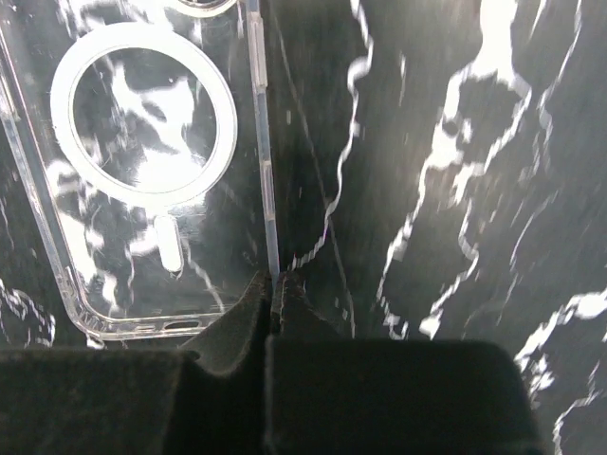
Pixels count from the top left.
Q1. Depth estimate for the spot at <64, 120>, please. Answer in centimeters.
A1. Around 13.9cm.

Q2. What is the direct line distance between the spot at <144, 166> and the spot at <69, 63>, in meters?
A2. Somewhere around 0.039m.

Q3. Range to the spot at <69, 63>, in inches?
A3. Estimated at 5.1in.

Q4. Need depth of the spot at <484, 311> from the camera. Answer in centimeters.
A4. Around 15.4cm.

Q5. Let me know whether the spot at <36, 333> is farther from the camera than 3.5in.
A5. Yep.

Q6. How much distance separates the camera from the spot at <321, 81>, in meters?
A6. I'd say 0.124m.

